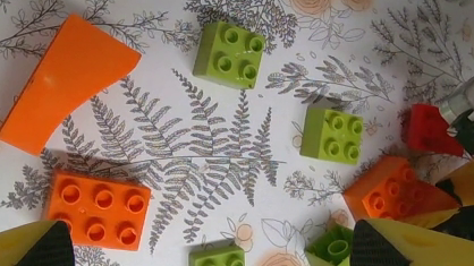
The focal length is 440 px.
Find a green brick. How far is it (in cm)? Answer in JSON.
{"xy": [230, 50], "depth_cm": 24.7}
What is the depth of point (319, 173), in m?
0.293
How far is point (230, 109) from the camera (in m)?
0.267
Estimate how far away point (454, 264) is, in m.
0.069
